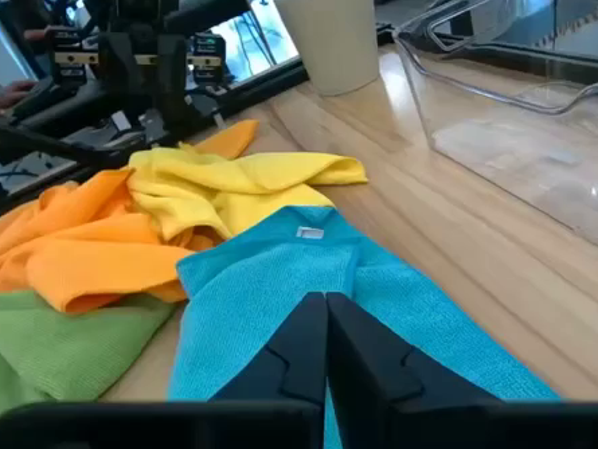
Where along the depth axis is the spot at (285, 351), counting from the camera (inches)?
Its depth is about 2.8 in.
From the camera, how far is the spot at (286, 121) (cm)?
About 59.5 cm.
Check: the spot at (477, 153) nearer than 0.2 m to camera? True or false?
False.
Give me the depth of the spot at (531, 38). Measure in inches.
Somewhere near 19.8 in.
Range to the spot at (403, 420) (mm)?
Estimated at 55 mm.
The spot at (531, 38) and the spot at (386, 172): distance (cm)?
I get 27.0 cm.
